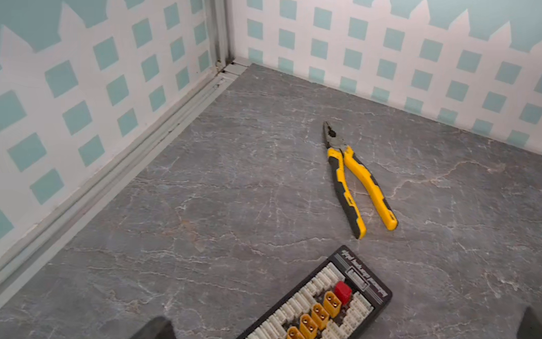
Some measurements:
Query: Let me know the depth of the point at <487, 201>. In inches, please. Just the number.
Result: 16
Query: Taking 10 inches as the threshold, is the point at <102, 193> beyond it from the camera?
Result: Yes
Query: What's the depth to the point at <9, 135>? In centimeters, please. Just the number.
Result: 40
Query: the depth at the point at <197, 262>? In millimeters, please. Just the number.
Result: 368
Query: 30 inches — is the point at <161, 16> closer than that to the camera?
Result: Yes
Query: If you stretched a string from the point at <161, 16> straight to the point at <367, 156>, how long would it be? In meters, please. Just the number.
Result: 0.34
